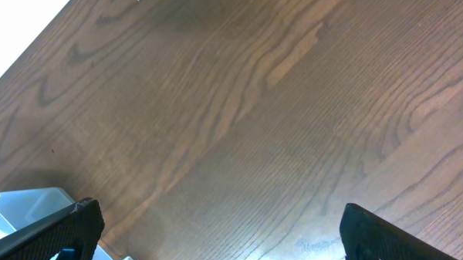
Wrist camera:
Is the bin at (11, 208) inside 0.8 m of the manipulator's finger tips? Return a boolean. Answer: true
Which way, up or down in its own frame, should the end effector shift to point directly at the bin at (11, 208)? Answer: down
